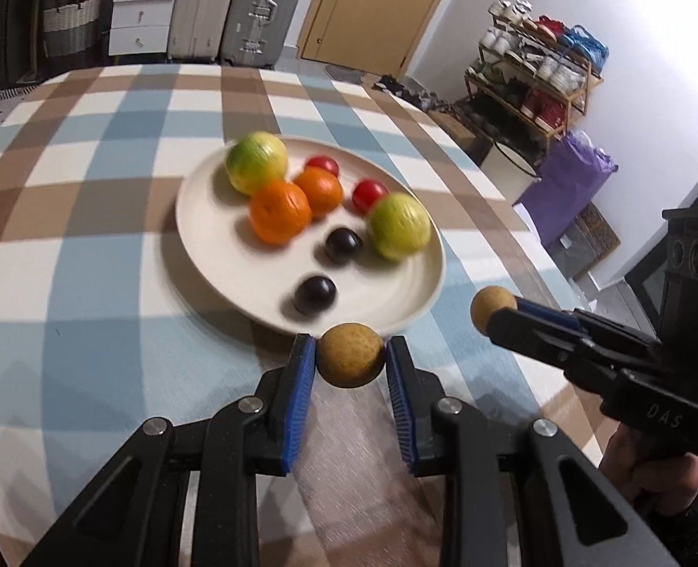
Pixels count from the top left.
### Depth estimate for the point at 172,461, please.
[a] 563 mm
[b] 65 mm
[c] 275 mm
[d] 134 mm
[b]

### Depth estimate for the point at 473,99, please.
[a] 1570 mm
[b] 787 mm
[a]

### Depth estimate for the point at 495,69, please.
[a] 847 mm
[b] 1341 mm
[b]

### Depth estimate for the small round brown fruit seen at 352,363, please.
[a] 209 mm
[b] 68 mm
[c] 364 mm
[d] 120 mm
[d]

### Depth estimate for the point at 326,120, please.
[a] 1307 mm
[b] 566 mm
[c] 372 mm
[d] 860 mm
[c]

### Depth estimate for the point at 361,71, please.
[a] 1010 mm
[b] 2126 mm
[b]

